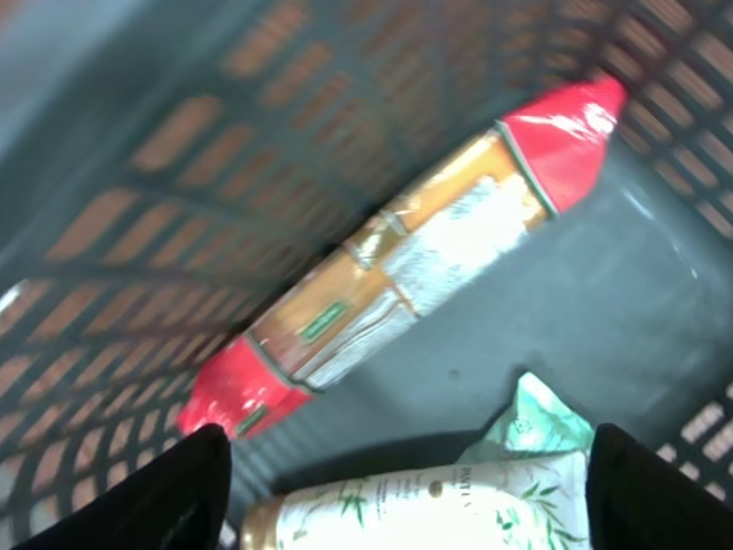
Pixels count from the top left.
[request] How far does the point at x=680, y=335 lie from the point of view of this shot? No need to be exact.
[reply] approximately 12 inches
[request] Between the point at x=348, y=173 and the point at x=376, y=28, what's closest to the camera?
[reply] the point at x=376, y=28
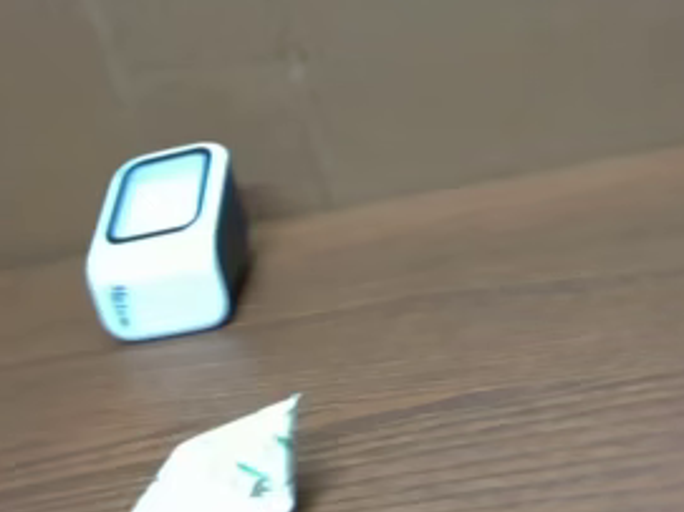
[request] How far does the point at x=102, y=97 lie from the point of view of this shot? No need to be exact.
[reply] approximately 26 inches
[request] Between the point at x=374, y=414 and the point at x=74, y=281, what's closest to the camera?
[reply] the point at x=374, y=414
